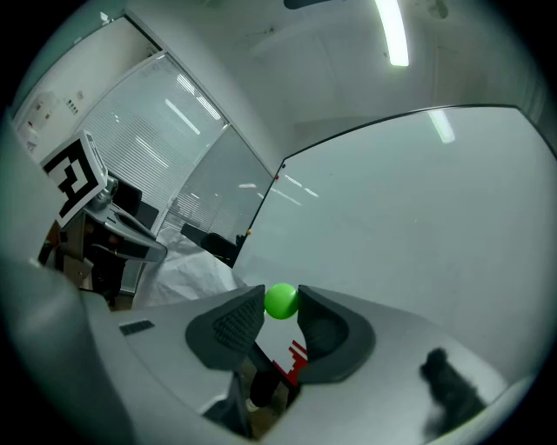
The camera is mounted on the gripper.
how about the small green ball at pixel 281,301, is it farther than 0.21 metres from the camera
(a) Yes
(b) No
b

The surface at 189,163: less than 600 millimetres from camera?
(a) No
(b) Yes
a

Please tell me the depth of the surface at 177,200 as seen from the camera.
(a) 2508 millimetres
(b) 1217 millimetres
b

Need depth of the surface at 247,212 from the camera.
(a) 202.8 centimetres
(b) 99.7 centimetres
a

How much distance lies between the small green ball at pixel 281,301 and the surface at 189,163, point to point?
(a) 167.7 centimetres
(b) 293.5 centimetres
a

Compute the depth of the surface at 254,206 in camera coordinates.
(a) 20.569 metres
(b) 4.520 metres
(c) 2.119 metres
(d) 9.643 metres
c

